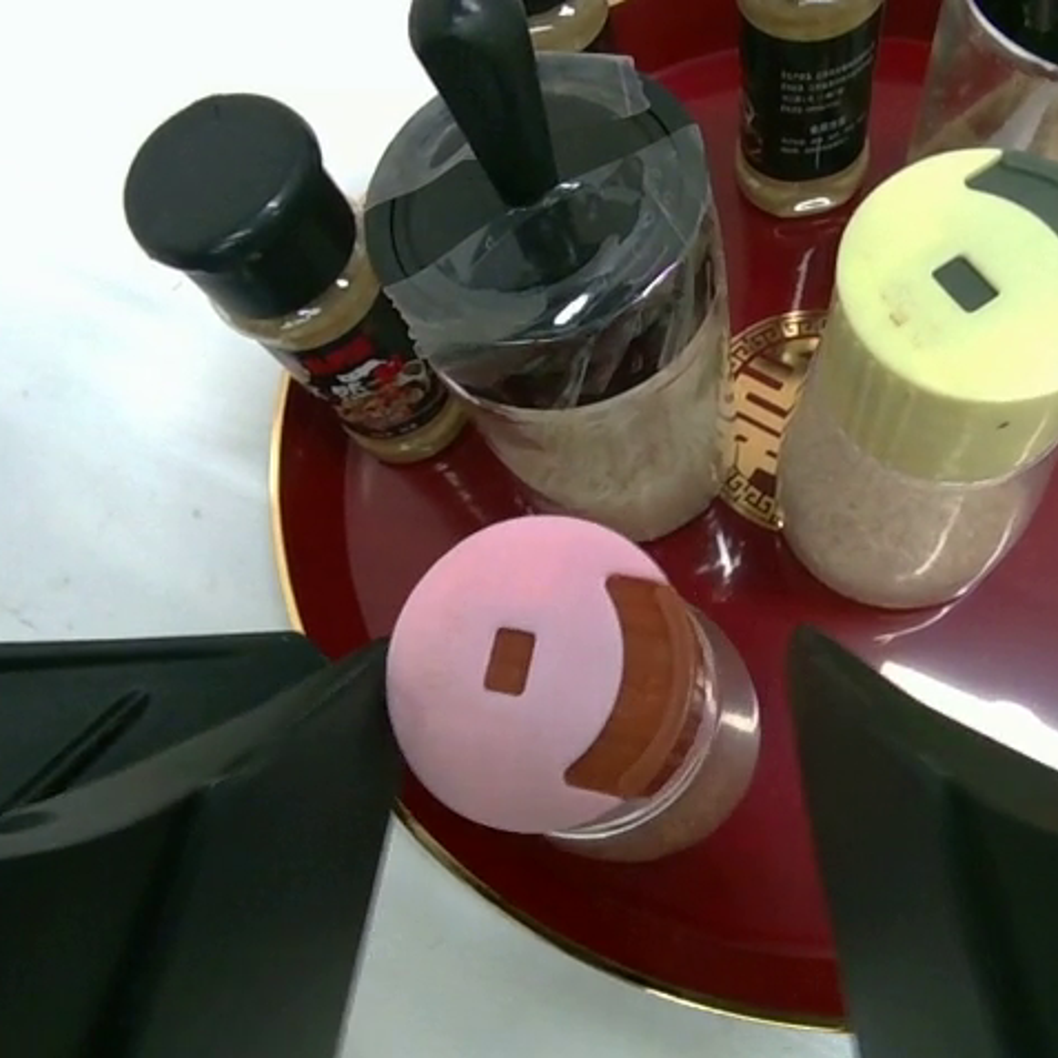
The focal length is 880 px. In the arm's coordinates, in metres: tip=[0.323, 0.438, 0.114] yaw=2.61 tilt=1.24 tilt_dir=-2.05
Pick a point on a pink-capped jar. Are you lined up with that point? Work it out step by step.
Pink-capped jar: pixel (524, 688)
Going straight down, the gripper lands at: (598, 653)
Offset right in the picture: about -0.006 m
Offset up in the picture: about -0.011 m
Picture right, in the arm's axes = (cos(yaw), sin(yaw)) = (cos(2.61), sin(2.61)) = (-0.862, 0.507)
Picture up, in the arm's axes = (-sin(yaw), cos(yaw)) = (-0.507, -0.862)
Move = offset right * picture right + offset up * picture up = -0.006 * (-0.862, 0.507) + (-0.011) * (-0.507, -0.862) = (0.011, 0.006) m
Goal = tip + move = (0.323, 0.438) + (0.011, 0.006) = (0.334, 0.444) m
Distance to move = sqrt(0.011^2 + 0.006^2) = 0.013 m
Lined up (within 0.02 m)? 0.013 < 0.02, so yes
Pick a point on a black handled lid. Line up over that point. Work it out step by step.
Black handled lid: pixel (546, 289)
Going straight down, the gripper lands at: (598, 653)
Offset right in the picture: about -0.004 m
Offset up in the picture: about 0.054 m
Picture right, in the arm's axes = (cos(yaw), sin(yaw)) = (cos(2.61), sin(2.61)) = (-0.862, 0.507)
Picture up, in the arm's axes = (-sin(yaw), cos(yaw)) = (-0.507, -0.862)
Move = offset right * picture right + offset up * picture up = -0.004 * (-0.862, 0.507) + 0.054 * (-0.507, -0.862) = (-0.024, -0.049) m
Goal = tip + move = (0.323, 0.438) + (-0.024, -0.049) = (0.299, 0.389) m
Distance to move = sqrt((-0.024)^2 + (-0.049)^2) = 0.055 m
Lined up before the move (within 0.02 m)? 0.055 >= 0.02, so no
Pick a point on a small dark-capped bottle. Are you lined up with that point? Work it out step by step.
Small dark-capped bottle: pixel (280, 245)
Going straight down, the gripper lands at: (598, 653)
Offset right in the picture: about -0.061 m
Offset up in the picture: about 0.079 m
Picture right, in the arm's axes = (cos(yaw), sin(yaw)) = (cos(2.61), sin(2.61)) = (-0.862, 0.507)
Picture up, in the arm's axes = (-sin(yaw), cos(yaw)) = (-0.507, -0.862)
Move = offset right * picture right + offset up * picture up = -0.061 * (-0.862, 0.507) + 0.079 * (-0.507, -0.862) = (0.013, -0.099) m
Goal = tip + move = (0.323, 0.438) + (0.013, -0.099) = (0.336, 0.339) m
Distance to move = sqrt(0.013^2 + (-0.099)^2) = 0.100 m
Lined up (within 0.02 m)? 0.100 >= 0.02, so no
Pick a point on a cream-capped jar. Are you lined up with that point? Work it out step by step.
Cream-capped jar: pixel (954, 378)
Going straight down, the gripper lands at: (598, 653)
Offset right in the picture: about 0.058 m
Offset up in the picture: about 0.033 m
Picture right, in the arm's axes = (cos(yaw), sin(yaw)) = (cos(2.61), sin(2.61)) = (-0.862, 0.507)
Picture up, in the arm's axes = (-sin(yaw), cos(yaw)) = (-0.507, -0.862)
Move = offset right * picture right + offset up * picture up = 0.058 * (-0.862, 0.507) + 0.033 * (-0.507, -0.862) = (-0.067, 0.001) m
Goal = tip + move = (0.323, 0.438) + (-0.067, 0.001) = (0.256, 0.439) m
Distance to move = sqrt((-0.067)^2 + 0.001^2) = 0.067 m
Lined up (within 0.02 m)? 0.067 >= 0.02, so no
